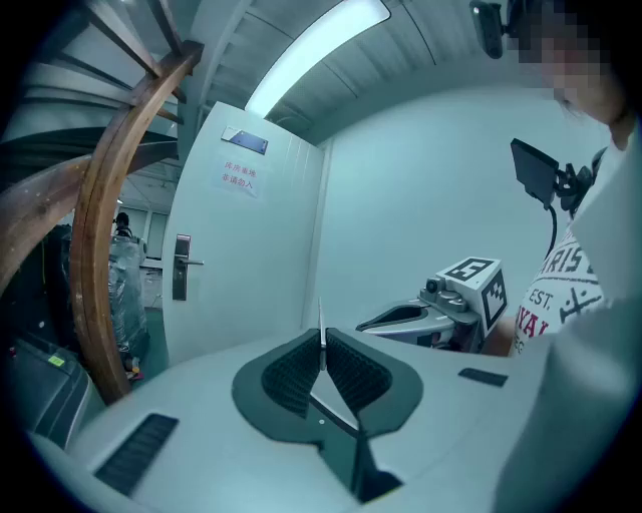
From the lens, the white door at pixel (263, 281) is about 36in away.
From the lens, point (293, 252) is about 40in away.
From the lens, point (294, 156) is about 38in away.
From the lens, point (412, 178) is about 26in away.
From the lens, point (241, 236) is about 32in away.
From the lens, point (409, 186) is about 27in away.
